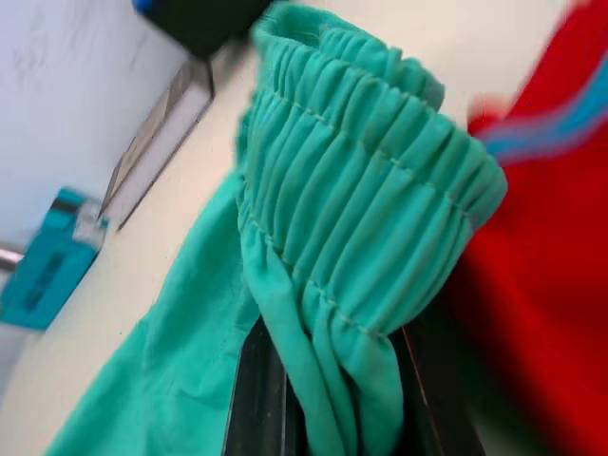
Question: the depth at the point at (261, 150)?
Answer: About 6.9 cm

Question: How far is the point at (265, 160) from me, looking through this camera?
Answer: About 6.9 cm

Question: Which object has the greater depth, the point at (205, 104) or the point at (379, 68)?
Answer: The point at (205, 104)

